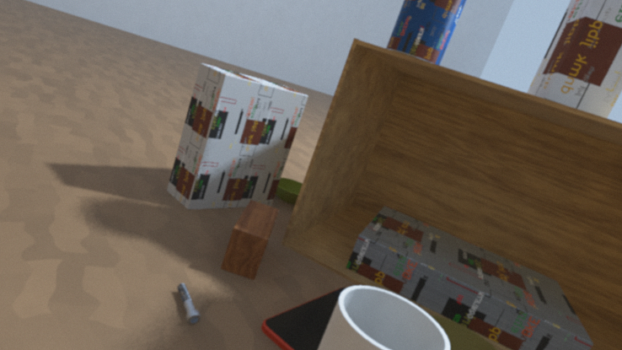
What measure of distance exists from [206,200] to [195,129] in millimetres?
104

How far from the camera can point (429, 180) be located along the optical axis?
0.795 meters

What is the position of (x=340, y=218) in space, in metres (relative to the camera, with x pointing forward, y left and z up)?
(0.761, -0.054, -0.080)

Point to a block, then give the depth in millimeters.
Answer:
(249, 239), 460 millimeters

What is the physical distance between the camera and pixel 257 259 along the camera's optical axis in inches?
18.30

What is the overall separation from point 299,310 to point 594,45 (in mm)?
415

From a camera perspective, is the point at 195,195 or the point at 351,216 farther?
the point at 351,216

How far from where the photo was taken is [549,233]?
0.725 metres

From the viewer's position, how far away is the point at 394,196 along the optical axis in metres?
0.824

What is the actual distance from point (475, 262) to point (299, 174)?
472mm

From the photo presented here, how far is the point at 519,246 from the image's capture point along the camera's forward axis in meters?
0.746

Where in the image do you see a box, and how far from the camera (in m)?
(234, 140), 0.598 m

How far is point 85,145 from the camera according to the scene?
689 mm

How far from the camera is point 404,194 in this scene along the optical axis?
81.6 centimetres

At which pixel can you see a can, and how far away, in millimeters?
(429,13), 516 millimeters

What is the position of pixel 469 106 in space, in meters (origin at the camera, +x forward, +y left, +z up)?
(0.755, -0.281, 0.122)

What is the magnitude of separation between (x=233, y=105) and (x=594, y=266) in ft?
2.102

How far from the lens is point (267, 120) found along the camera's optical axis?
2.056ft

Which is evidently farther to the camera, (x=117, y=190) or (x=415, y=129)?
(x=415, y=129)
